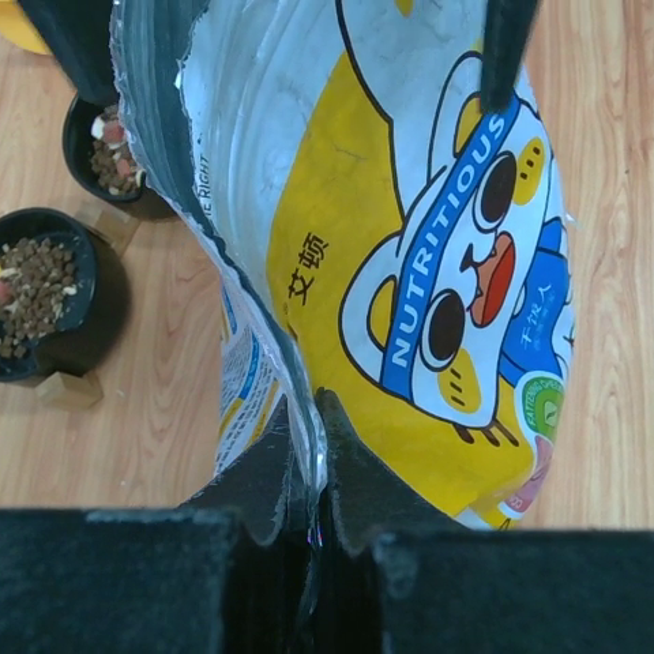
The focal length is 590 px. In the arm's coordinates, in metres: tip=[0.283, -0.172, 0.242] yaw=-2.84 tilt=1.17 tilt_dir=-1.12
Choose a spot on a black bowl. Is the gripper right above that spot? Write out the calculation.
Black bowl: at (71, 350)
Going straight down, the gripper lands at: (430, 451)
Offset right in the image ≈ -0.228 m
Offset up in the image ≈ 0.064 m
Image right, in the arm's axes = (cos(yaw), sin(yaw)) = (cos(-2.84), sin(-2.84)) = (-0.955, -0.297)
Image up, in the arm's axes = (-sin(yaw), cos(yaw)) = (0.297, -0.955)
Move = offset right × image right + offset up × image up = -0.228 × (-0.955, -0.297) + 0.064 × (0.297, -0.955) = (0.237, 0.007) m
New position = tip + move = (0.283, -0.172) + (0.237, 0.007) = (0.520, -0.165) m
Distance to move = √(0.237² + 0.007²) = 0.237 m
Lined up (within 0.02 m)? 0.237 ≥ 0.02, so no
